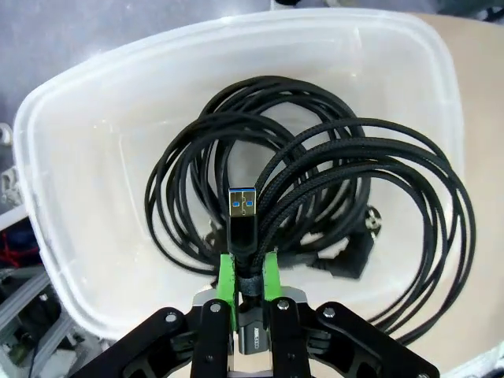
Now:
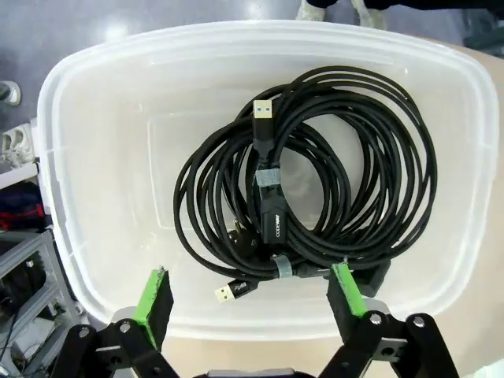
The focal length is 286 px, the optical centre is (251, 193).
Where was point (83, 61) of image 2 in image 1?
[45, 93]
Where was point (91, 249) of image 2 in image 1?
[80, 264]
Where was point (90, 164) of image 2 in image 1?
[71, 186]
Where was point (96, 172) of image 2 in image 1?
[77, 192]
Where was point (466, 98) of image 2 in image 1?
[419, 59]
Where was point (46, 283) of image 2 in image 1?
[61, 315]
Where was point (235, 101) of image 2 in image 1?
[196, 106]
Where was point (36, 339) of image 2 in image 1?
[60, 371]
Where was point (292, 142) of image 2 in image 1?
[252, 135]
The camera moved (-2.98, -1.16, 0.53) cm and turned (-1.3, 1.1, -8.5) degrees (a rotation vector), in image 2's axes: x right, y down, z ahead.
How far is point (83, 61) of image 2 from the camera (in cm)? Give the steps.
In image 1: (45, 93)
Lens distortion: too large to triangulate
Depth ≈ 15.3 cm
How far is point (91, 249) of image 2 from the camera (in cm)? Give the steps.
In image 1: (80, 264)
Lens distortion: too large to triangulate
Depth ≈ 21.2 cm
